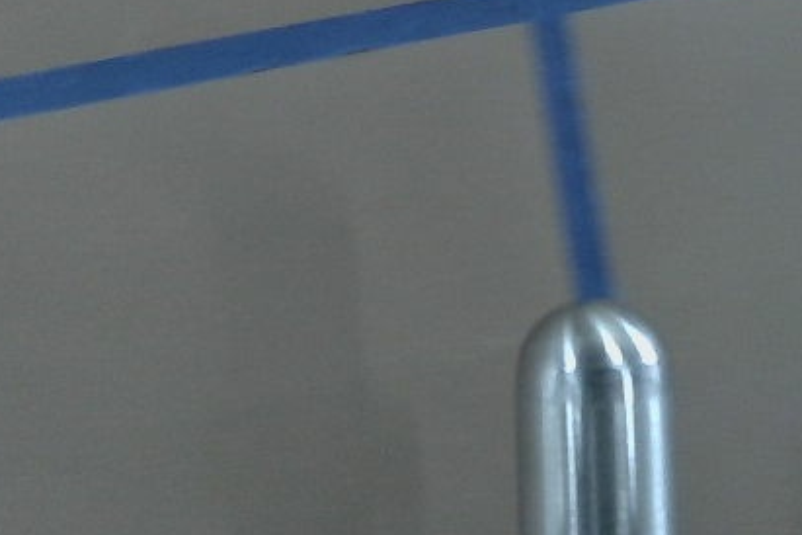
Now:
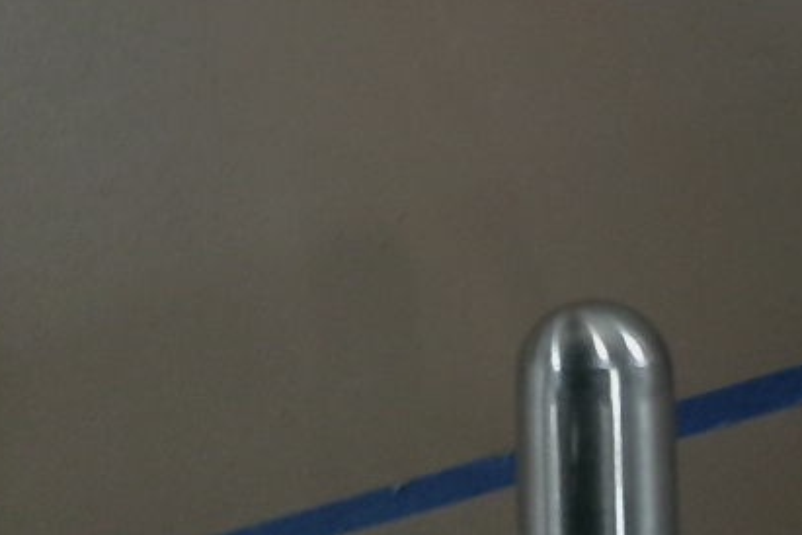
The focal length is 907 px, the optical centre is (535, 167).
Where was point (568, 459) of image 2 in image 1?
moved
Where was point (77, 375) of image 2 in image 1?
out of view
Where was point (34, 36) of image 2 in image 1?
out of view
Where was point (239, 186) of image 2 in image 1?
out of view
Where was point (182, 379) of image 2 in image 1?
out of view
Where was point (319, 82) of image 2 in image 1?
out of view
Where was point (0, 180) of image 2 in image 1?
out of view
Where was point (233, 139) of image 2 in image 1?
out of view
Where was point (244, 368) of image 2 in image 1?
out of view
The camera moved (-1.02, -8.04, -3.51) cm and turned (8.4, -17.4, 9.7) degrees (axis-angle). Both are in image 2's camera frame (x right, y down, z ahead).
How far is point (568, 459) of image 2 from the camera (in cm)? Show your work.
Match in image 1: it moved, so can't triangulate
Depth by eye ≈ 13.7 cm
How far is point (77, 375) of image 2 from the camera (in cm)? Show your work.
Match in image 1: out of view, so can't triangulate
Depth by eye ≈ 29.2 cm
